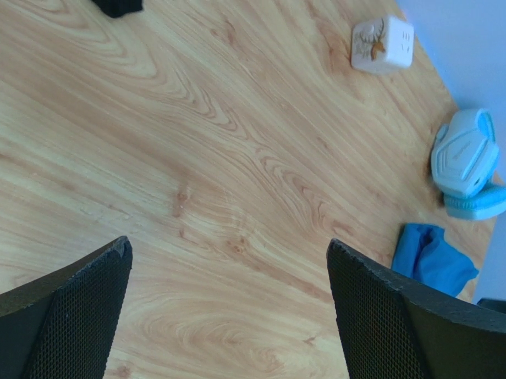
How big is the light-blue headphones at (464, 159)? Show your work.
True size ~ 18.6 cm
Edges: (453, 115), (480, 219)
Size in pixels = sqrt((480 - 453)**2 + (219 - 115)**2) = 107 px
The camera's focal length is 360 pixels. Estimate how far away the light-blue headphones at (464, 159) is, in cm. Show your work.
Distance from the camera = focal length * true size / size in pixels = 360 * 18.6 / 107 = 62.6 cm
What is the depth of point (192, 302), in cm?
37.4
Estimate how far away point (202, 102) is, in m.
0.357
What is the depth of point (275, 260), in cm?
43.6
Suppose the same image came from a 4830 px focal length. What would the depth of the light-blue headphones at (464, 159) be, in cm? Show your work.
Distance from the camera = focal length * true size / size in pixels = 4830 * 18.6 / 107 = 839.6 cm
